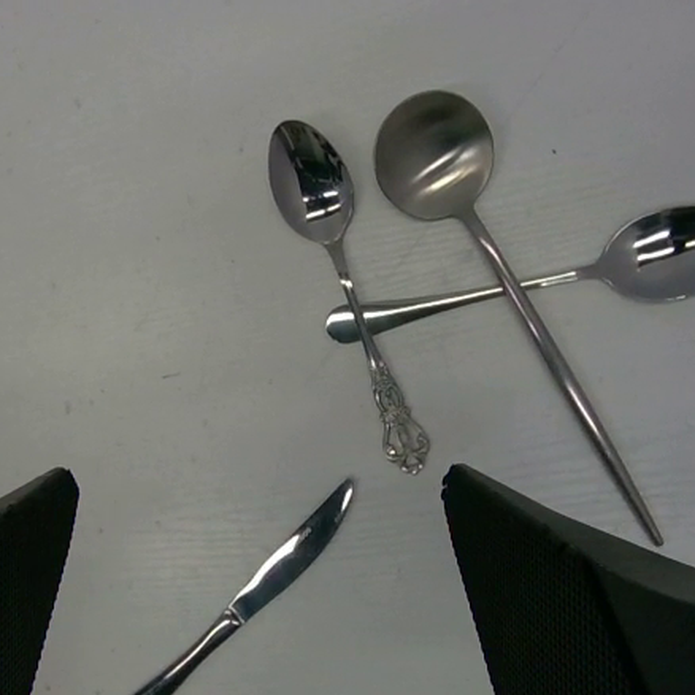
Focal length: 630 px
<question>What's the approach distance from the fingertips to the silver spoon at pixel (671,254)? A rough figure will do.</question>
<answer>approx. 0.11 meters</answer>
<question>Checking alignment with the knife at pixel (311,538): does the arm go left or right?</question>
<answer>right</answer>
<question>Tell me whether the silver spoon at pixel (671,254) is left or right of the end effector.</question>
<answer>right</answer>
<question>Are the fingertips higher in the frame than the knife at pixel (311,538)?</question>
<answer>yes</answer>
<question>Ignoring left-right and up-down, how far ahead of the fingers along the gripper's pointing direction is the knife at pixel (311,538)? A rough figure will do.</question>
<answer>approx. 0.06 meters</answer>
